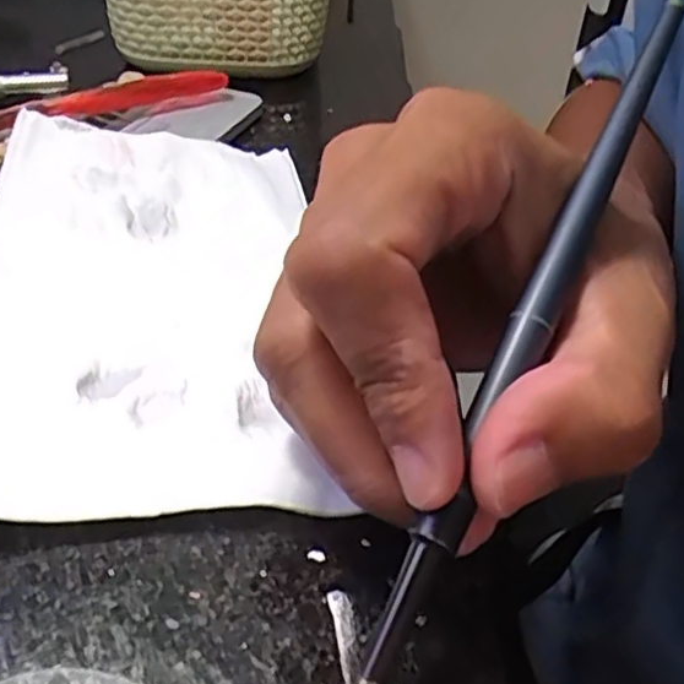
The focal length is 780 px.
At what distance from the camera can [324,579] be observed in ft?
0.511

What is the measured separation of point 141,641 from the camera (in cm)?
14.0

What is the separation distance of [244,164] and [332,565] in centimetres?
18.6

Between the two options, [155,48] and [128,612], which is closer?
[128,612]

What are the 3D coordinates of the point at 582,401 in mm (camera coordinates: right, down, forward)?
(40, 10, 133)

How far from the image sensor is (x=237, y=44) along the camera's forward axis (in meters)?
0.369

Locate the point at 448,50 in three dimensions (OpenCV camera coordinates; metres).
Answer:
(0.148, -0.410, 1.122)

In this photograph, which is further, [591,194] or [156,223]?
[156,223]

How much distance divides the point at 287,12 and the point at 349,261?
0.911 ft

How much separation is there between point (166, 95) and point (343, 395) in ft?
0.754

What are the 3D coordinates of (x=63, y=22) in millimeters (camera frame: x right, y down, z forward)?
(-230, -264, 637)

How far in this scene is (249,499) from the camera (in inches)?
6.32

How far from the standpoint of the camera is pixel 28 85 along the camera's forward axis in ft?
1.089

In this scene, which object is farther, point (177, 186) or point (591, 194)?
point (177, 186)

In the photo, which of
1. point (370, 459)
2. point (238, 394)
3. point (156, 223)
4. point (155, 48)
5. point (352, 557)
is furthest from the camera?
point (155, 48)

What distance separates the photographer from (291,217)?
273 mm

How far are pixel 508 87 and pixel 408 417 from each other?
116.6 cm

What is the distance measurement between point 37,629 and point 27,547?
1.9cm

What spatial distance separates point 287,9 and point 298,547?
11.09 inches

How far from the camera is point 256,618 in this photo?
147 mm

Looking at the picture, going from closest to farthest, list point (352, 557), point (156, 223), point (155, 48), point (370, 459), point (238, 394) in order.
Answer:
point (370, 459) < point (352, 557) < point (238, 394) < point (156, 223) < point (155, 48)

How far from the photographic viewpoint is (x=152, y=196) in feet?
0.870

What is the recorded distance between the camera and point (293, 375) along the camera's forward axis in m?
0.142
